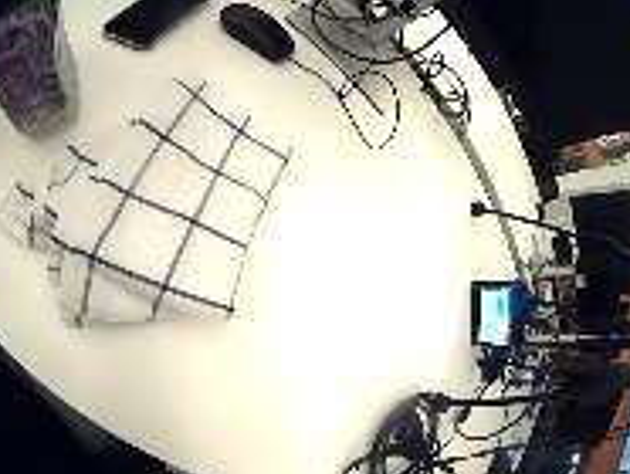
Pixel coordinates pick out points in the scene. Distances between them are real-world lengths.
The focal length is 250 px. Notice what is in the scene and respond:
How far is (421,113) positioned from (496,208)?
1.226 ft

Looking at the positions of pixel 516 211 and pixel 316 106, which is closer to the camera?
pixel 316 106

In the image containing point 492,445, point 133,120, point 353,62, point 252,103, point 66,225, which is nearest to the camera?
point 66,225

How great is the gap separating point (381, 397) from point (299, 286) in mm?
208

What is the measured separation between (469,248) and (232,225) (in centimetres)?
50.0

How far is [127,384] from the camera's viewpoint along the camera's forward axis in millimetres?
161

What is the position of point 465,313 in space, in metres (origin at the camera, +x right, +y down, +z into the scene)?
(0.314, 0.146, 0.471)

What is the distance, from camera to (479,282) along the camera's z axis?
0.474 m

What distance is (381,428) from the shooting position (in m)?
0.290

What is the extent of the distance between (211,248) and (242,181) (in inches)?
2.89

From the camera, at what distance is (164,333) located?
0.632 ft

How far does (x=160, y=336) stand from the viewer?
19.0cm

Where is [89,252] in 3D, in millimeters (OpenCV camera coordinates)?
(-159, 5, 141)

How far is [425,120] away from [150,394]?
2.053 ft

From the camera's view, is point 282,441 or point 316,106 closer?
point 282,441

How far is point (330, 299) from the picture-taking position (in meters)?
0.295

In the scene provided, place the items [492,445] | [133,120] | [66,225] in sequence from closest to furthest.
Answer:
[66,225]
[133,120]
[492,445]

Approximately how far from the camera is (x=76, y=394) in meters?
0.132

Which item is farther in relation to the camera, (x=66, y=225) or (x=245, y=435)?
(x=245, y=435)

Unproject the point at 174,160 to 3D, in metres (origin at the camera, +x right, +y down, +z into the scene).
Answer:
(-0.120, -0.071, 0.202)

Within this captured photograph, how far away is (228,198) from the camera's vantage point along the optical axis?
0.225 meters

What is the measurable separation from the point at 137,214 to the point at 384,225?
30.3cm

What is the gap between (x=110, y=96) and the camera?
0.616 ft
